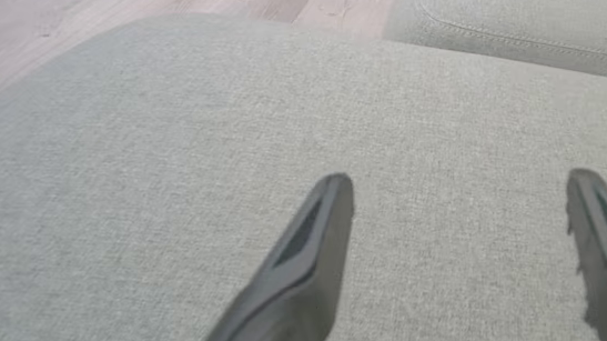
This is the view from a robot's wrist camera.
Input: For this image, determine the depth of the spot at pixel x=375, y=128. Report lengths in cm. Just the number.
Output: 33.0
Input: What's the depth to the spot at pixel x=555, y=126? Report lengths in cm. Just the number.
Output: 33.4
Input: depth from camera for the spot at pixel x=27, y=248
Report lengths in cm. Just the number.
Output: 26.6
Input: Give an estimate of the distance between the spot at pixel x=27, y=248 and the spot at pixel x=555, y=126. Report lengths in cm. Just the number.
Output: 29.2
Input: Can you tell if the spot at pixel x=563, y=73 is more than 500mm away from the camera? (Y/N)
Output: N
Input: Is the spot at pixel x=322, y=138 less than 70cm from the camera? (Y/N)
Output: Y
